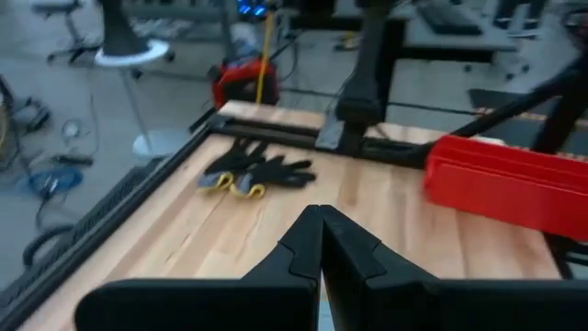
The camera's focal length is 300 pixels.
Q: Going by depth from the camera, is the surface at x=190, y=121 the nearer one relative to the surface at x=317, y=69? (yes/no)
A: yes
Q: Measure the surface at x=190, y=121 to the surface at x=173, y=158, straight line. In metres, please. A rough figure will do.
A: roughly 2.1 m
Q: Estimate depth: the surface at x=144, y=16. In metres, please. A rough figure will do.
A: roughly 3.0 m
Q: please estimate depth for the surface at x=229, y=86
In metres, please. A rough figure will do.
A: roughly 2.4 m
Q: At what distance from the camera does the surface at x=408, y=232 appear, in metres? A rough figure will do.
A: roughly 0.5 m
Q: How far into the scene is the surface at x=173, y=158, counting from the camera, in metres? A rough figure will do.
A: roughly 0.7 m
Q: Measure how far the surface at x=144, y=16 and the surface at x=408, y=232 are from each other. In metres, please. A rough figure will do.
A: roughly 3.4 m
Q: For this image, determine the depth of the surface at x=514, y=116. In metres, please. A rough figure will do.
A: roughly 0.6 m
